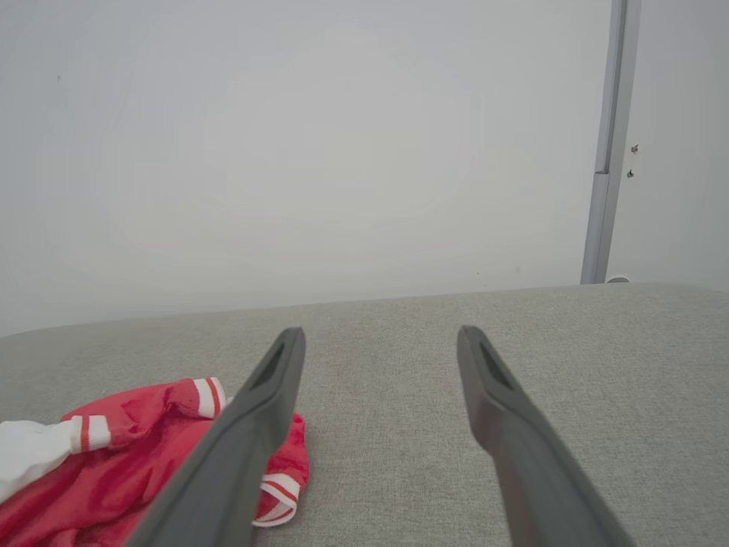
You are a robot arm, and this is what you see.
Q: depth from camera for the point at <547, 71>
Give it in m. Just the number.
A: 0.515
Q: depth from camera for the point at <438, 99>
Give it in m. Just the number.
A: 0.537
Q: depth from camera for the point at <7, 226>
Give it in m. Just the number.
A: 0.652
Q: depth from camera for the point at <301, 490>
Give it in m. Just the number.
A: 0.238
Q: depth from camera for the point at <287, 109>
Give it in m. Just the number.
A: 0.553
Q: depth from camera for the point at <481, 24>
Give it in m. Just the number.
A: 0.499
